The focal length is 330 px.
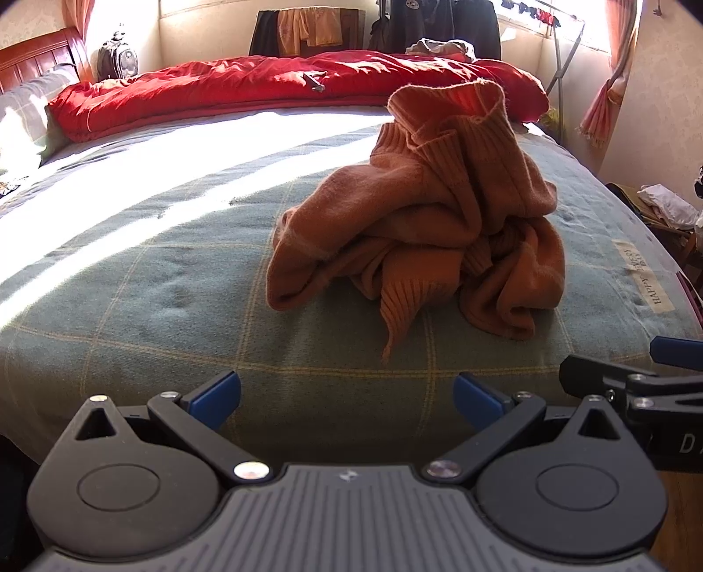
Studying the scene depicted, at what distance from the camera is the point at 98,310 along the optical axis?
27.8cm

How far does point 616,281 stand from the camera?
0.350m

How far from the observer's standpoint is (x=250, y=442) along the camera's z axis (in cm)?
23.5

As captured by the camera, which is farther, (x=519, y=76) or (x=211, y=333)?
(x=519, y=76)

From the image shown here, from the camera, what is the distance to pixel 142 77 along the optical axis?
915 mm

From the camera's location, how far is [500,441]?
0.217ft

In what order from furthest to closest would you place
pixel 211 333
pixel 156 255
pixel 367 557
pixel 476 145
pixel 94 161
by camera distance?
1. pixel 94 161
2. pixel 156 255
3. pixel 211 333
4. pixel 476 145
5. pixel 367 557

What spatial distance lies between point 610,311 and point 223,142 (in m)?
0.732

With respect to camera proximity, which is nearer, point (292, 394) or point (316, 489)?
point (316, 489)

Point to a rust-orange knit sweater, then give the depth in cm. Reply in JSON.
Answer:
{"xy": [422, 229], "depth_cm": 26.3}

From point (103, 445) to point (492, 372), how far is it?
287 mm

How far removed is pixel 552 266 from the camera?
10.13 inches

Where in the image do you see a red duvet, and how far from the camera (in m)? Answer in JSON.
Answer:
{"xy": [286, 84], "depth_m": 0.766}

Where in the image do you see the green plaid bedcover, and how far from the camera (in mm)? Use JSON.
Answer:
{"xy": [154, 299], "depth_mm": 295}

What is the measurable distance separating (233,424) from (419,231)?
217mm

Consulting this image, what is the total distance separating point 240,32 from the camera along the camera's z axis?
1723mm

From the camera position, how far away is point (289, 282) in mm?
252

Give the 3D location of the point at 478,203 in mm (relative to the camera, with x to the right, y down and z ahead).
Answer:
(118, -84, 272)

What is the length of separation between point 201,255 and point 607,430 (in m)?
0.373

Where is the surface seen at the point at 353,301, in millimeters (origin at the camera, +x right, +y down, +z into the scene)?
(6, 4, 306)
